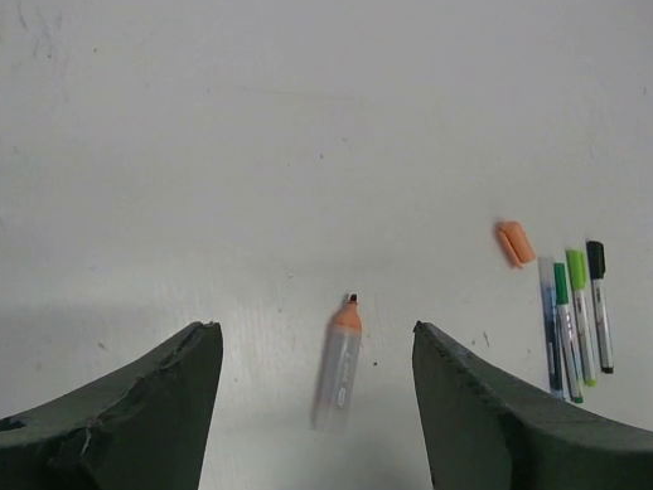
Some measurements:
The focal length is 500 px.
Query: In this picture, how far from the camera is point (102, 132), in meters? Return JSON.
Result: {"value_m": 0.312}
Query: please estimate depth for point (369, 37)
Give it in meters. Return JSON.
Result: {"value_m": 0.429}
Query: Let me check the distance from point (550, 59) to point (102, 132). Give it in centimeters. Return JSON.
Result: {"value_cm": 46.7}
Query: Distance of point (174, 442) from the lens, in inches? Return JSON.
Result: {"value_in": 4.0}
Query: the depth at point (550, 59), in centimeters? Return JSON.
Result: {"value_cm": 54.7}
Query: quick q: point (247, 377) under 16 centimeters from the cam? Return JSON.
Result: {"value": false}
